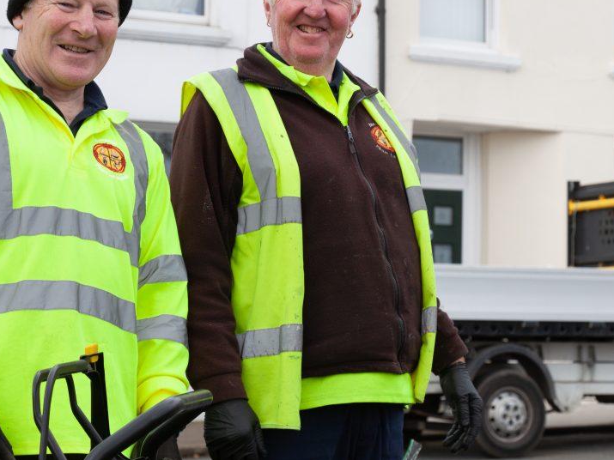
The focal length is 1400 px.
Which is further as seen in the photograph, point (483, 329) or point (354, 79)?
point (483, 329)

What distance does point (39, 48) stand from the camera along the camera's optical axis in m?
2.99

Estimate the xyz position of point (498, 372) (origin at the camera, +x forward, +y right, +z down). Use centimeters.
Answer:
(1043, 143, 106)

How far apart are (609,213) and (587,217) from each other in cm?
31

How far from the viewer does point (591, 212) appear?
498 inches

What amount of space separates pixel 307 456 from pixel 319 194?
0.62m

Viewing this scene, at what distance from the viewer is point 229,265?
335 cm

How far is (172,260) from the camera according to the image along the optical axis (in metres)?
3.08

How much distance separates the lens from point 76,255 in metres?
2.83

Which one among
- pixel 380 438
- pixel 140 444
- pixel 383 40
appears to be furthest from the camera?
pixel 383 40

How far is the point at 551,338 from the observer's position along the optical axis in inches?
425

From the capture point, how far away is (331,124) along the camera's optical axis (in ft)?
11.5

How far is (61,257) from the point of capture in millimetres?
2819

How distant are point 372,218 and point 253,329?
16.0 inches

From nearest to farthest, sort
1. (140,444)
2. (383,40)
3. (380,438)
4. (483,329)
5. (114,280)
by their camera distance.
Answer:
(140,444), (114,280), (380,438), (483,329), (383,40)

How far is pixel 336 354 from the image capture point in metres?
3.32

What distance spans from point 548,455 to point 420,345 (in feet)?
25.6

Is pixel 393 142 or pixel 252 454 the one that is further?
pixel 393 142

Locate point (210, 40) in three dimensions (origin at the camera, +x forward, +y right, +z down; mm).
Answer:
(13048, -894, -1761)

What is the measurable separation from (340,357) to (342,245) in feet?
0.88

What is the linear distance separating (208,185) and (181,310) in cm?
38

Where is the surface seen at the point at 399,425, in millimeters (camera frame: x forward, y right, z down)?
(3510, 232, 488)

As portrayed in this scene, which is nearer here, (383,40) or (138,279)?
(138,279)
